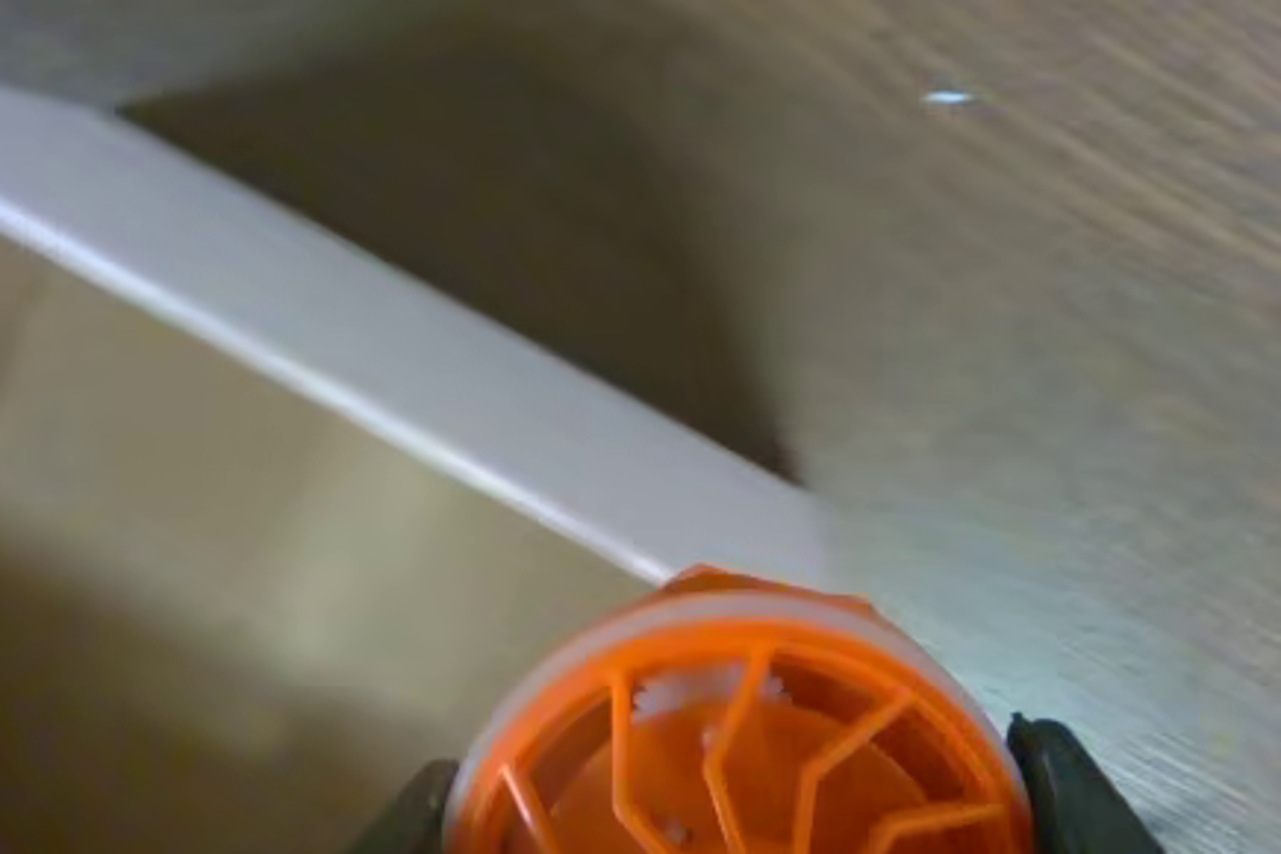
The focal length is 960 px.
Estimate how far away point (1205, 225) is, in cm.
20.9
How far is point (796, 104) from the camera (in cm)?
20.9
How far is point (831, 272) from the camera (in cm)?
21.6
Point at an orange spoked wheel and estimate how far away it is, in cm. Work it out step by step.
Location: (743, 828)
Edges: (457, 781), (1017, 781)
Size in the image = 1017 − 457 = 560 px
Actual size ≈ 4.8 cm
Depth = focal length × actual size / size in the image = 960 × 4.8 / 560 = 8.2 cm
